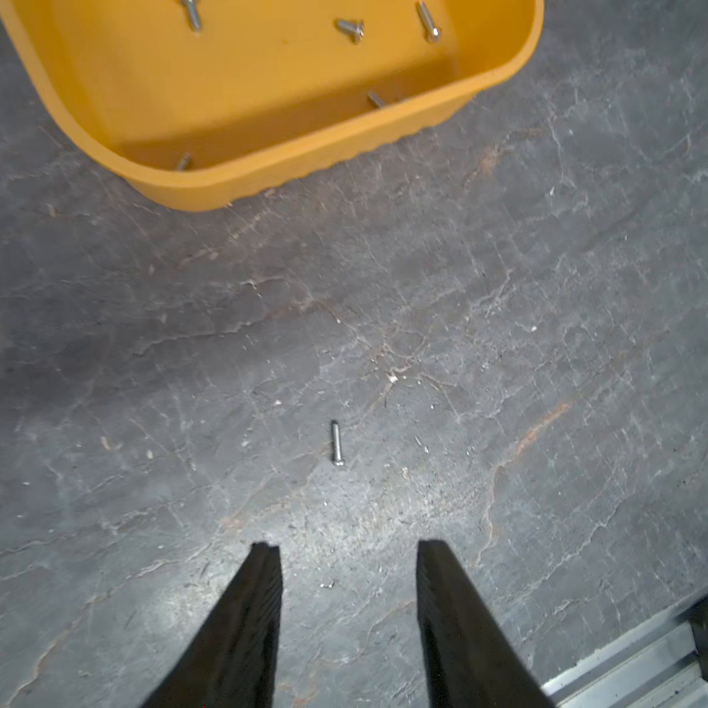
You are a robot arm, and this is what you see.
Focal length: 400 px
Laterally, the short screw at (355, 28) lies away from the gripper tips by 9 millimeters right.
The camera is separated from the short screw at (355, 28) by 240 millimeters.
For the jaws to point directly at the short screw at (355, 28), the camera frame direction is up.
